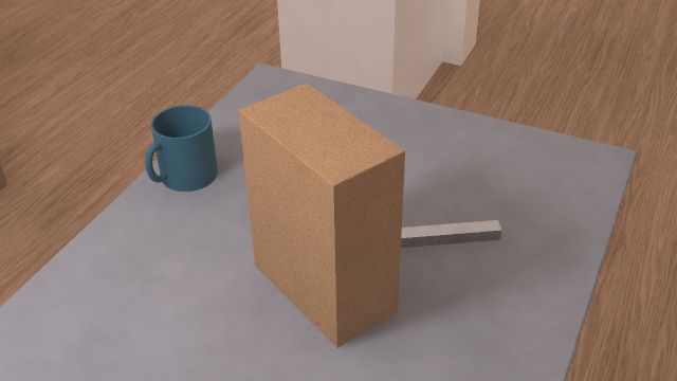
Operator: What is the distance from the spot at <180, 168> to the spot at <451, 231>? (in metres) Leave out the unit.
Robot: 0.373
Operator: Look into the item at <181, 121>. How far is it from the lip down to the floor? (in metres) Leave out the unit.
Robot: 0.085
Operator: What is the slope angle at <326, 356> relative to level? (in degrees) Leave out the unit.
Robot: 0
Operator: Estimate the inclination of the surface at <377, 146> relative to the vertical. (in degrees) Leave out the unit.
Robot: 90
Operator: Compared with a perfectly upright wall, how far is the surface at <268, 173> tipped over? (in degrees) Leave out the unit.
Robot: 0
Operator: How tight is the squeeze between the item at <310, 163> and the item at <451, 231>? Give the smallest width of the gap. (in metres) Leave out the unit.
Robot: 0.075
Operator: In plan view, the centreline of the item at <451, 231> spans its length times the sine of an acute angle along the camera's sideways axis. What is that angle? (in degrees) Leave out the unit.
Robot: 85
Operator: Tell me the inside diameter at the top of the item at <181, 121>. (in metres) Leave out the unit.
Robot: 0.075
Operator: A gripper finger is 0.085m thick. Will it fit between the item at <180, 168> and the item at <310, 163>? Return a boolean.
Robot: true
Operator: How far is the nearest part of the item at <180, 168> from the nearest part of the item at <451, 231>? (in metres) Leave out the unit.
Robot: 0.281
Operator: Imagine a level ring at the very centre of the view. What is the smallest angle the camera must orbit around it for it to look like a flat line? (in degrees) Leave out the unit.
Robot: 39
